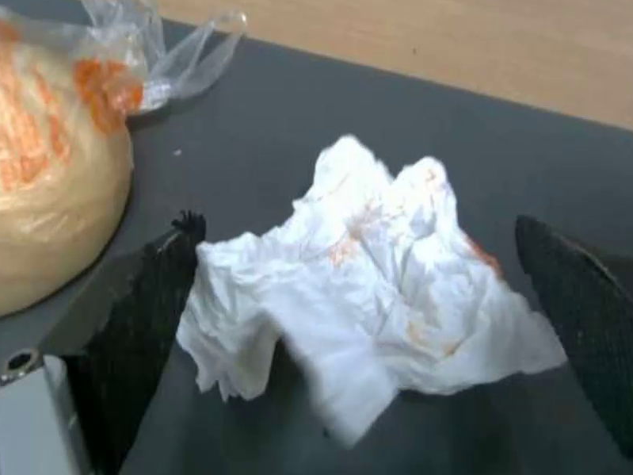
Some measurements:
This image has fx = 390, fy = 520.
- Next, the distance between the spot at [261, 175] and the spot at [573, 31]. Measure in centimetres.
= 27.8
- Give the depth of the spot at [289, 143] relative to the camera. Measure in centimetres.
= 18.8
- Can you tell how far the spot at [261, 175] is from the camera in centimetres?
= 17.5
